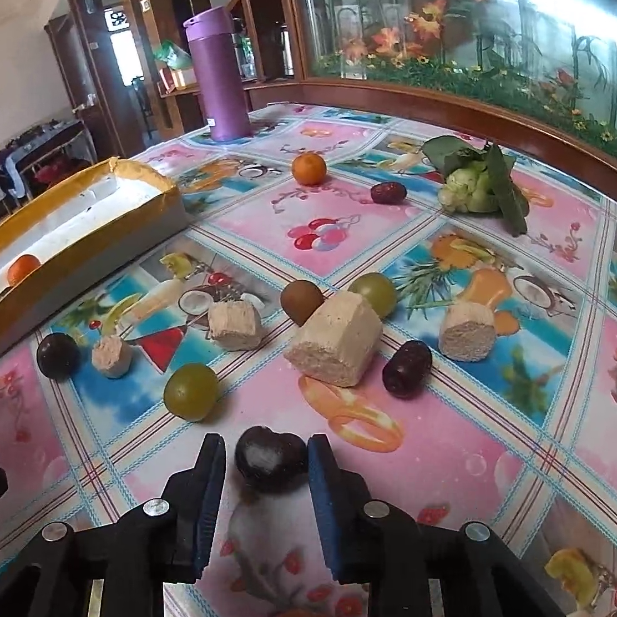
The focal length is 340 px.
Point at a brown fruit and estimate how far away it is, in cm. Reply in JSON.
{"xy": [299, 299], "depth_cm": 16.2}
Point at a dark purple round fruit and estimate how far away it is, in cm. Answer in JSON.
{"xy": [407, 369], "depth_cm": 12.9}
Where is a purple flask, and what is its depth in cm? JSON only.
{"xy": [222, 121], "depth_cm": 41.4}
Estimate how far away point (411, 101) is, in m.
0.839
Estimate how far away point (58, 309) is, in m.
0.225
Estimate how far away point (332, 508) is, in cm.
8.0
